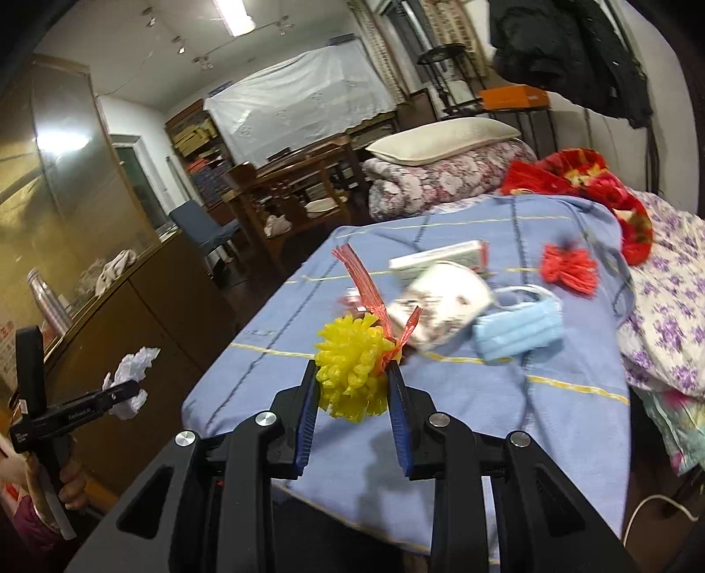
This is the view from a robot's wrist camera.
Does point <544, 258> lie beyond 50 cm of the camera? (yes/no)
no
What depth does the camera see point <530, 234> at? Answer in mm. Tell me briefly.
Point <530, 234> lies at roughly 314 mm from the camera.
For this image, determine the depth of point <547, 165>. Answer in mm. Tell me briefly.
The camera sees point <547, 165> at a depth of 724 mm.
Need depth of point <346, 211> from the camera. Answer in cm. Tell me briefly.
Relative to the camera, point <346, 211> sits at a depth of 114 cm.
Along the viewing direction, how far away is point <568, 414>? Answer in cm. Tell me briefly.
In camera coordinates, point <568, 414> has a depth of 13 cm.
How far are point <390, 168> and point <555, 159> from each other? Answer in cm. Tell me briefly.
Point <390, 168> and point <555, 159> are 67 cm apart.
